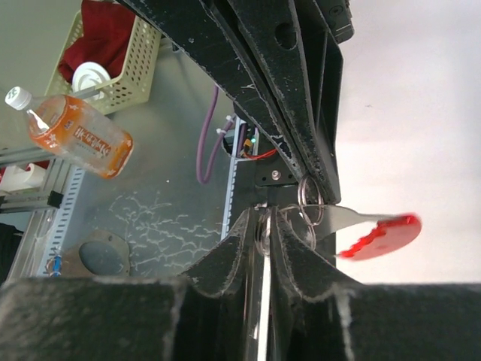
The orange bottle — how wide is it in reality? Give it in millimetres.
95
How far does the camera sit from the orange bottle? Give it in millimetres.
501
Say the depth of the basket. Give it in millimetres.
623
